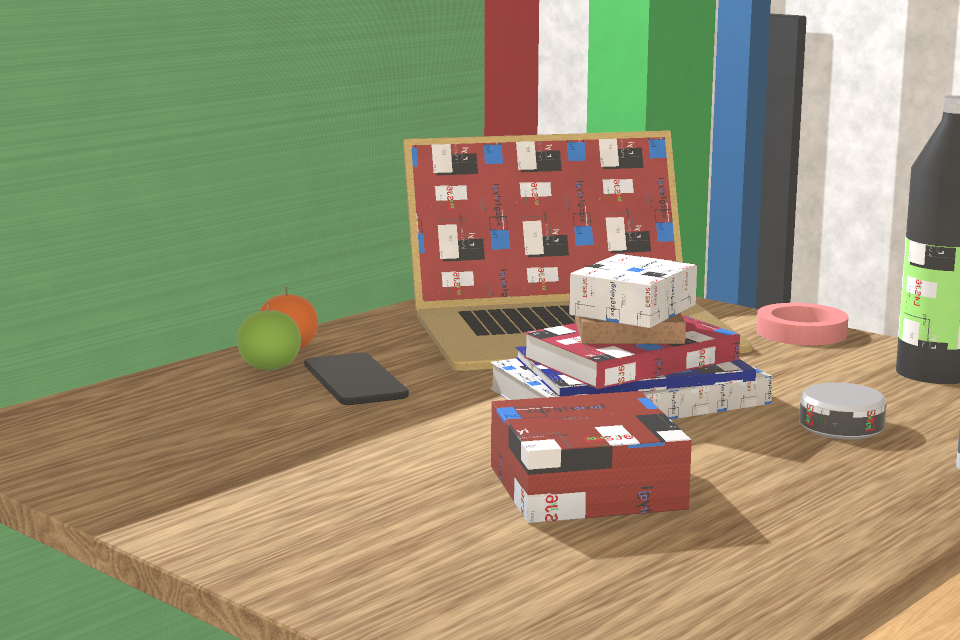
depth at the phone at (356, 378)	1.72 meters
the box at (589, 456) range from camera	1.35 meters
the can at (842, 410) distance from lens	1.55 meters
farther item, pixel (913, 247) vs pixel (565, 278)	pixel (565, 278)
